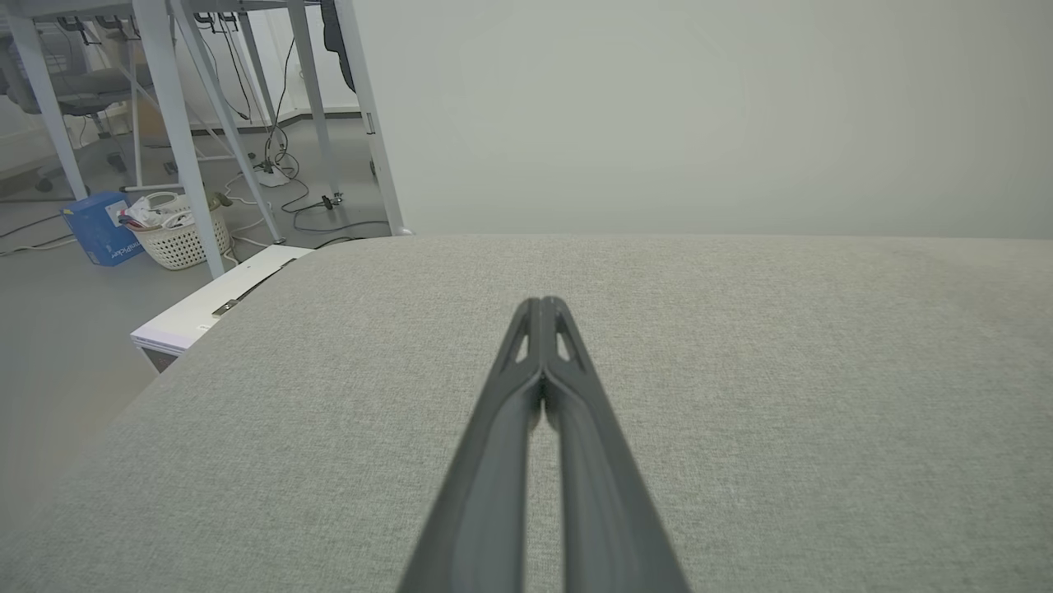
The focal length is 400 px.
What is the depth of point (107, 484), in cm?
24.0
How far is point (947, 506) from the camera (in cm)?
19.6
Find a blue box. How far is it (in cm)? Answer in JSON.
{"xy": [108, 241], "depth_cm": 128.9}
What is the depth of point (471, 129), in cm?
65.9
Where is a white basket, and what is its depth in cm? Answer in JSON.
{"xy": [173, 248], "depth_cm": 121.0}
